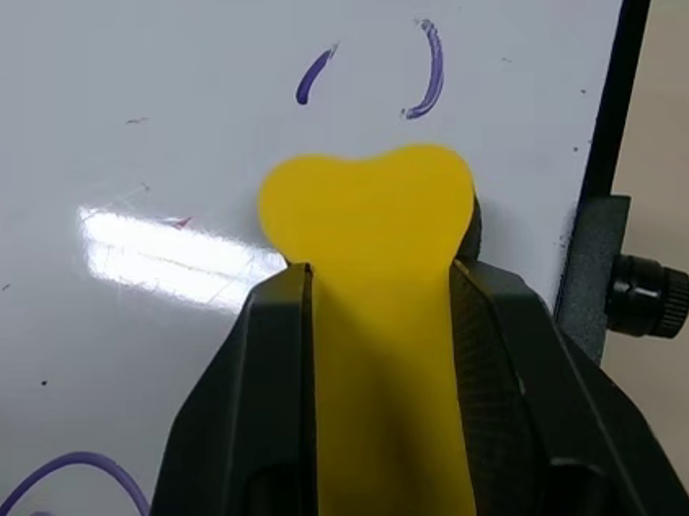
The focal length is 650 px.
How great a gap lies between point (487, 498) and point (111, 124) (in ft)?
0.338

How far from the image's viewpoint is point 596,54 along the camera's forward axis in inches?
4.92

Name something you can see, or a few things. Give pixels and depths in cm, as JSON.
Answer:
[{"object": "eraser", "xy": [374, 329], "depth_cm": 10.0}]

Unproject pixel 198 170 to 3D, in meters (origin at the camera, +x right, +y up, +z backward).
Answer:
(-0.030, 0.018, -0.129)

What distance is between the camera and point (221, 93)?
0.133m

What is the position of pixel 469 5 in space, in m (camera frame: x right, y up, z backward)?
(0.026, 0.052, -0.131)

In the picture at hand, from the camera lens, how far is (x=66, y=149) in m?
0.133

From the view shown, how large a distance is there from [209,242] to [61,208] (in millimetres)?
33

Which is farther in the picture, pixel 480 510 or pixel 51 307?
pixel 51 307

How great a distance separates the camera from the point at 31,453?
0.118 m

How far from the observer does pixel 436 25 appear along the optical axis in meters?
0.131

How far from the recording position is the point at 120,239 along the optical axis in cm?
12.7

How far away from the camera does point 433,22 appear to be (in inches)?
5.18

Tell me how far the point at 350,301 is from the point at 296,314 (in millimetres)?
24

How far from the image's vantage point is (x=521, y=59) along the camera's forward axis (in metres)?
0.127

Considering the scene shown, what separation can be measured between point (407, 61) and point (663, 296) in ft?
0.213

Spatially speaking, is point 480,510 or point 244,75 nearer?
point 480,510
